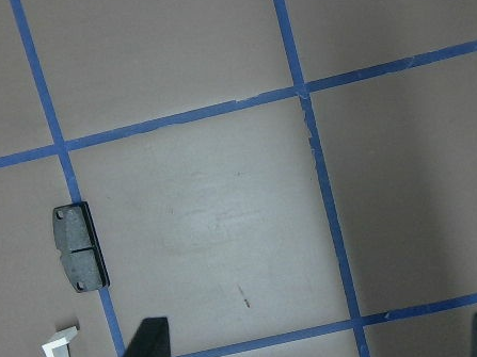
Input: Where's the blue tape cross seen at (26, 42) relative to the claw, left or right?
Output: left
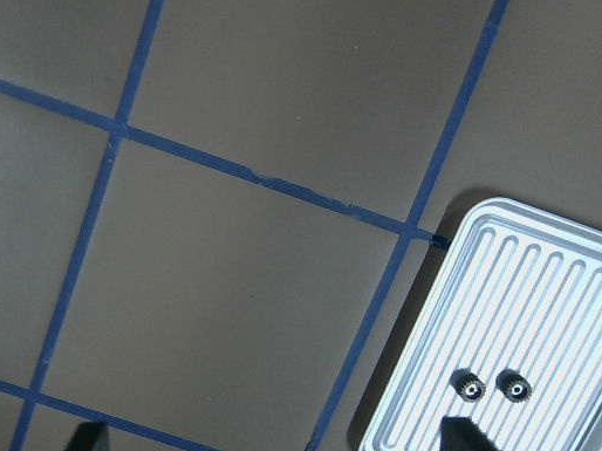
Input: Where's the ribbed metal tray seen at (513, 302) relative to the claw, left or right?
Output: right
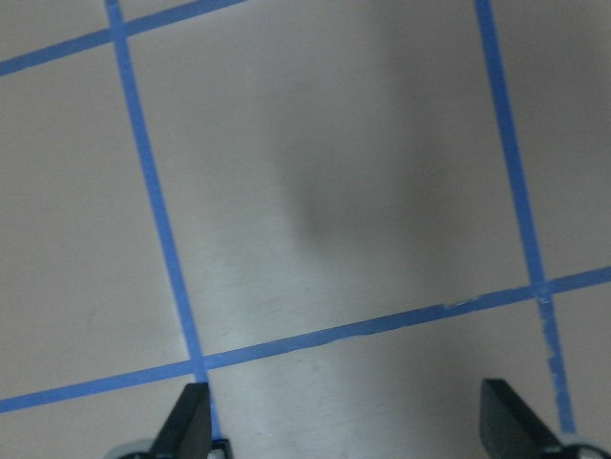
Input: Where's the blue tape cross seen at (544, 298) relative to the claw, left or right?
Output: right
